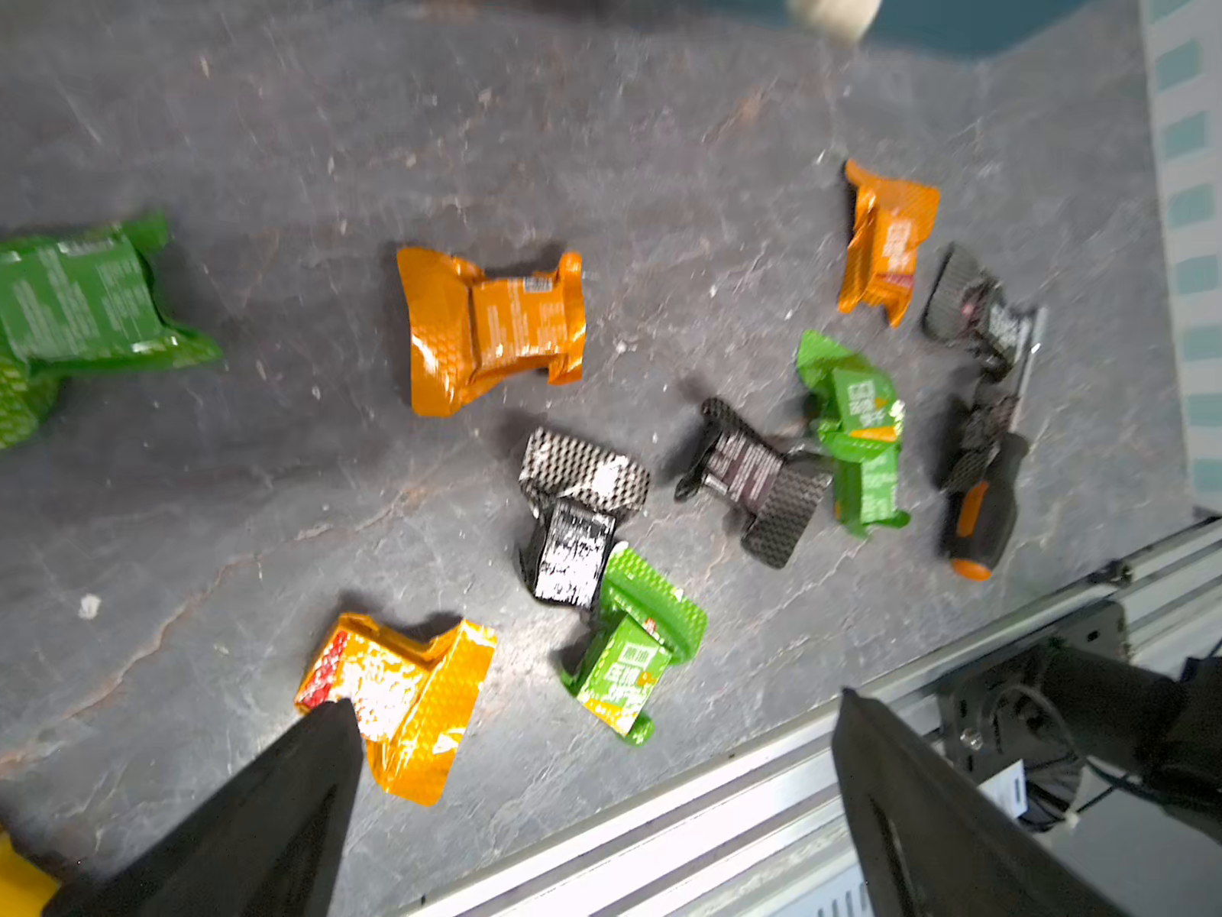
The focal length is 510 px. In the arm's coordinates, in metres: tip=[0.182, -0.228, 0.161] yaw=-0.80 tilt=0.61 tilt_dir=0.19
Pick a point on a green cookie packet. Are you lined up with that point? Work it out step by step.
Green cookie packet: at (863, 412)
Going straight down, the gripper lands at: (469, 571)
Gap right in the picture ≈ 0.208 m
Gap up in the picture ≈ 0.072 m
Picture right, in the arm's axes = (cos(yaw), sin(yaw)) = (cos(-0.80), sin(-0.80)) = (0.697, -0.717)
Picture up, in the arm's axes = (-sin(yaw), cos(yaw)) = (0.717, 0.697)
Move = gap right × picture right + gap up × picture up = 0.208 × (0.697, -0.717) + 0.072 × (0.717, 0.697) = (0.197, -0.099) m
Goal = tip + move = (0.182, -0.228) + (0.197, -0.099) = (0.379, -0.327) m
Length of the move = √(0.197² + (-0.099)²) = 0.220 m
Lined up (within 0.02 m)? 0.220 ≥ 0.02, so no
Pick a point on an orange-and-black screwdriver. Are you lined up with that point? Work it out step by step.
Orange-and-black screwdriver: at (980, 536)
Going straight down, the gripper lands at: (469, 571)
Gap right in the picture ≈ 0.311 m
Gap up in the picture ≈ 0.002 m
Picture right, in the arm's axes = (cos(yaw), sin(yaw)) = (cos(-0.80), sin(-0.80)) = (0.697, -0.717)
Picture up, in the arm's axes = (-sin(yaw), cos(yaw)) = (0.717, 0.697)
Move = gap right × picture right + gap up × picture up = 0.311 × (0.697, -0.717) + 0.002 × (0.717, 0.697) = (0.218, -0.222) m
Goal = tip + move = (0.182, -0.228) + (0.218, -0.222) = (0.400, -0.450) m
Length of the move = √(0.218² + (-0.222)²) = 0.311 m
Lined up (within 0.02 m)? 0.311 ≥ 0.02, so no
